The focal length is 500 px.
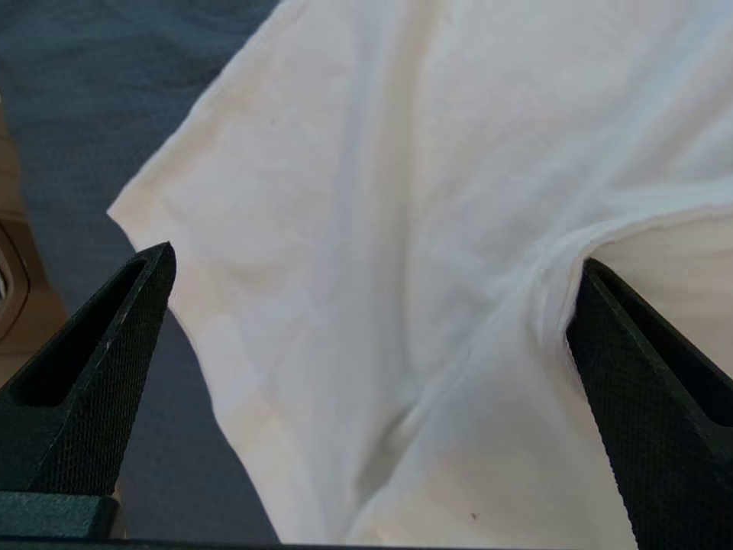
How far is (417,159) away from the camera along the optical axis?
18.5 centimetres

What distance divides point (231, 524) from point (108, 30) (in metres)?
0.259

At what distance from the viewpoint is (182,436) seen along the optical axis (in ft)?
0.722

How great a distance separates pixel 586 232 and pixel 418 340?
0.063 metres

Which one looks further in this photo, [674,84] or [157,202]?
[157,202]

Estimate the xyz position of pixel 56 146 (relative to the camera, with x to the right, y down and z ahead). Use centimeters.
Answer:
(-17.9, -7.5, 27.4)

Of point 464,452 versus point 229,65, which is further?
point 229,65

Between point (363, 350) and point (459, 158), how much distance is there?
0.076 metres

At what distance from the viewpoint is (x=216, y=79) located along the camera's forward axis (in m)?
0.231

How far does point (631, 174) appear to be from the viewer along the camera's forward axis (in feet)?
0.502

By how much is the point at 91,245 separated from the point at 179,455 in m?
0.122

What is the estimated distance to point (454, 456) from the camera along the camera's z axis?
0.163m

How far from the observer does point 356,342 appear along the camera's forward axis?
18.0cm

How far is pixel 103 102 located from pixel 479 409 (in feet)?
0.805

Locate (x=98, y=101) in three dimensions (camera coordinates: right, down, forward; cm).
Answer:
(-14.6, -9.5, 26.0)

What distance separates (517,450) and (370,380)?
52mm

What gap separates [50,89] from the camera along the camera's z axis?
27.8 centimetres

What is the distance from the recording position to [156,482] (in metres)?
0.225

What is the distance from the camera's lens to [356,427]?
0.177m

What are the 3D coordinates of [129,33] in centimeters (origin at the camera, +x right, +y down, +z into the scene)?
(-12.6, -12.8, 25.5)

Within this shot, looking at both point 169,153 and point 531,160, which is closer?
point 531,160
